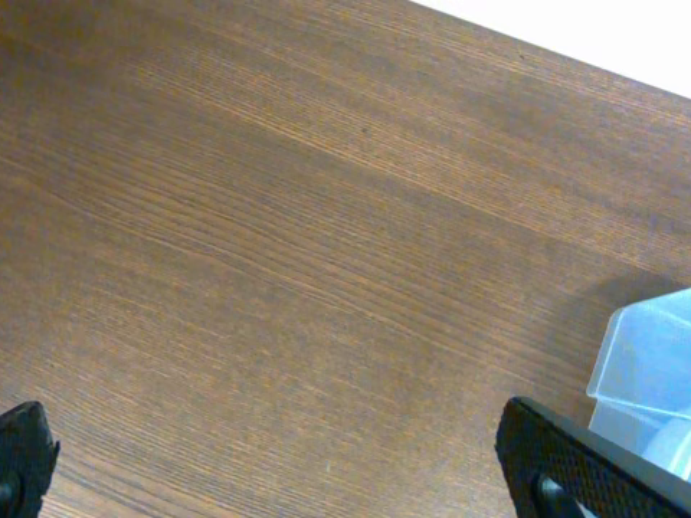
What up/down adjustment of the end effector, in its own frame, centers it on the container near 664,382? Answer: Down 13.5 centimetres
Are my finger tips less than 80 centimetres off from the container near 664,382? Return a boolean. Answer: True
